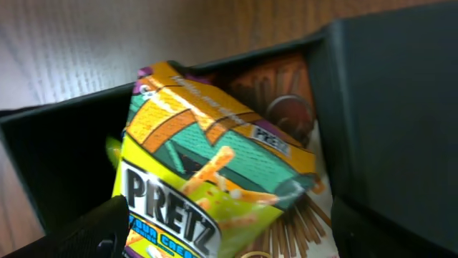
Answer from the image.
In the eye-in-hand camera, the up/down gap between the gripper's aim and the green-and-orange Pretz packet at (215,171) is 1.4 centimetres up.
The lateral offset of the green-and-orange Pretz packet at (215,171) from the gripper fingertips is 0.5 centimetres to the left.
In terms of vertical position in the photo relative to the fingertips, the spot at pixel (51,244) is further down.
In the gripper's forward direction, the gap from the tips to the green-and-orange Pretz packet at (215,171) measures 0.9 centimetres.
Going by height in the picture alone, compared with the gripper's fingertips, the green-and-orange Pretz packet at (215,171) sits higher.
